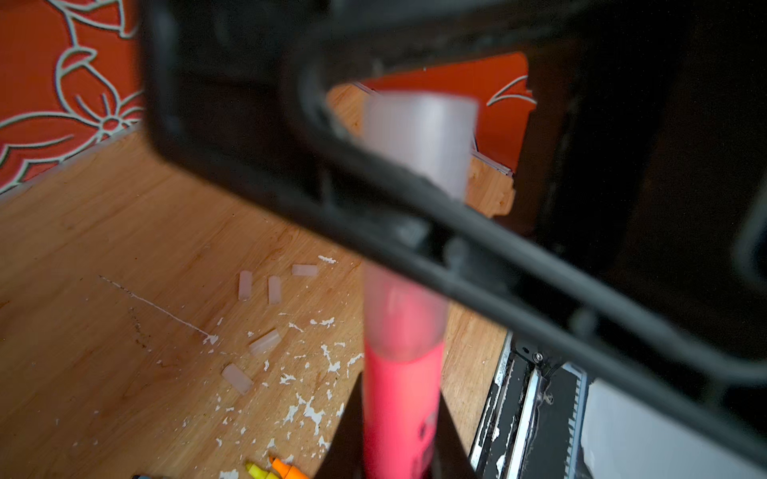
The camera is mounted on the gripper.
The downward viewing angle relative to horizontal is 60°.
